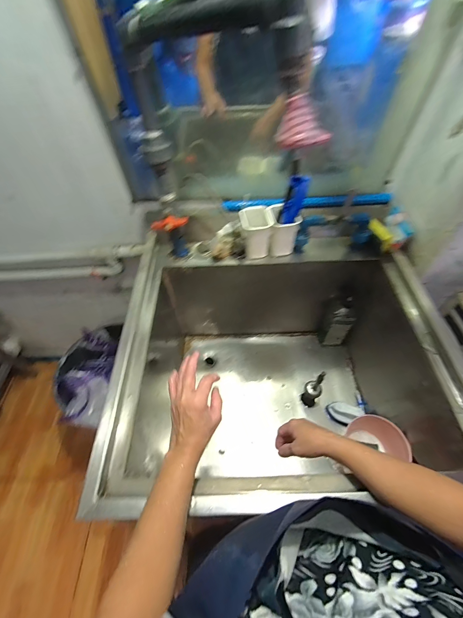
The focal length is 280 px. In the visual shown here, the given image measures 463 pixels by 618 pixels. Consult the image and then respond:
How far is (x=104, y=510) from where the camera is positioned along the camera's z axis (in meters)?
0.432

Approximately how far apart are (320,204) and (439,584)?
0.768 m

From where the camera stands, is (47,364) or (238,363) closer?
(238,363)

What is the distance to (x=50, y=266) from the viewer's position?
1.068 meters

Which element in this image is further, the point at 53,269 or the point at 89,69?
the point at 53,269

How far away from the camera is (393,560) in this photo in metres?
0.232

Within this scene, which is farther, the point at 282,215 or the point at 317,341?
the point at 317,341

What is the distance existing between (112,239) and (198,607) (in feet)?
3.093

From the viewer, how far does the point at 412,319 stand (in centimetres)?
66.5

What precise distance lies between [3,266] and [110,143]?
0.729m

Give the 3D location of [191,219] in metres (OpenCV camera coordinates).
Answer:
(-0.118, -0.265, 0.823)

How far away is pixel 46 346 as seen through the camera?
59.86 inches

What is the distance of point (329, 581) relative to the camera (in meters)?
0.228

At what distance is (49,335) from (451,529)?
1.656 metres

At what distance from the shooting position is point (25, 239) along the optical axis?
3.124ft

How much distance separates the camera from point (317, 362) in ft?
3.447

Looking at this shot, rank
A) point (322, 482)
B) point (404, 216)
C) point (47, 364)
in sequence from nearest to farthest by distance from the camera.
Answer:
point (322, 482) < point (404, 216) < point (47, 364)

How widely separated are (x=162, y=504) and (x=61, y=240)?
2.990 ft

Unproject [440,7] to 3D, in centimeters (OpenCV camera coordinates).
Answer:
(42.8, -61.8, 56.7)

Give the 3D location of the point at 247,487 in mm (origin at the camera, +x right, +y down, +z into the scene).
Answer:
(27, 301, 468)

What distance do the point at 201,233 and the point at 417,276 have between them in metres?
0.597

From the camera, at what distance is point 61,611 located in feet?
3.522

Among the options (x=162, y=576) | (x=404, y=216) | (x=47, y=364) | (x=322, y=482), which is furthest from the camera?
(x=47, y=364)
